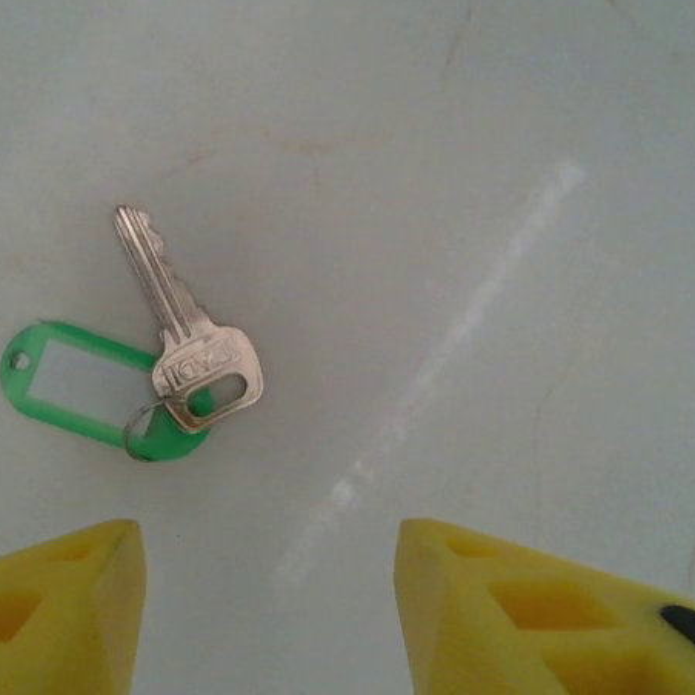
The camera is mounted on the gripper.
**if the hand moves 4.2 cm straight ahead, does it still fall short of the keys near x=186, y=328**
yes

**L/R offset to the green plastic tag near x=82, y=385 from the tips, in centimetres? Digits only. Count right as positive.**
-4

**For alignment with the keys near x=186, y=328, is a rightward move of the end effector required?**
no

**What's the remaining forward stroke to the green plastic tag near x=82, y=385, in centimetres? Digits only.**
5

